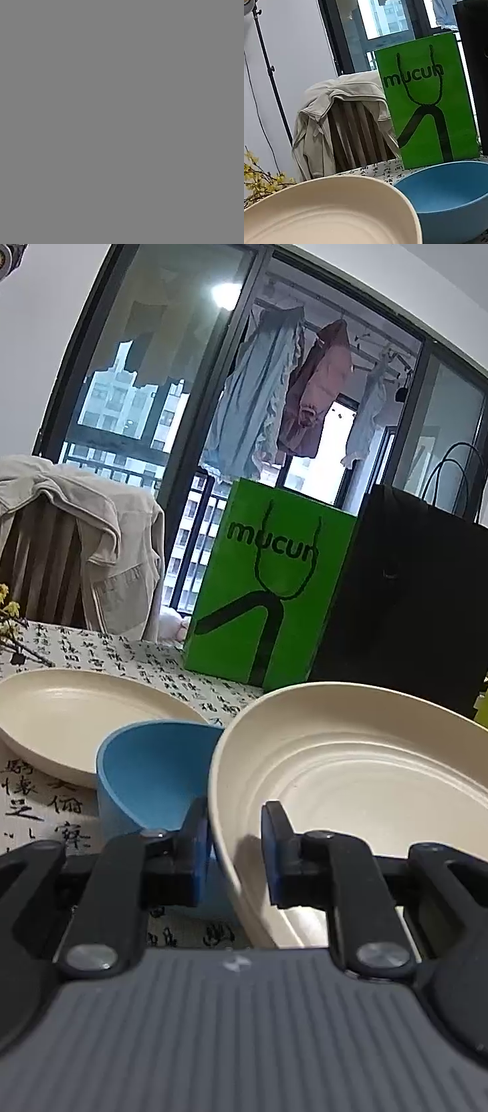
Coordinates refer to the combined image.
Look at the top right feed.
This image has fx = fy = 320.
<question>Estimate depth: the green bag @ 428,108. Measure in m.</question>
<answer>0.676 m</answer>
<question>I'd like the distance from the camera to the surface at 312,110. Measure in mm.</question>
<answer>1432 mm</answer>
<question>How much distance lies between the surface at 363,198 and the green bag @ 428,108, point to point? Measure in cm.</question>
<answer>49.9 cm</answer>
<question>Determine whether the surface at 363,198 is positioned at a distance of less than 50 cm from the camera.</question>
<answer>Yep</answer>
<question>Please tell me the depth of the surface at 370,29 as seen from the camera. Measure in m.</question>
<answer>2.292 m</answer>
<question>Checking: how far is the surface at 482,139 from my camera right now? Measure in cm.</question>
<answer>65.5 cm</answer>
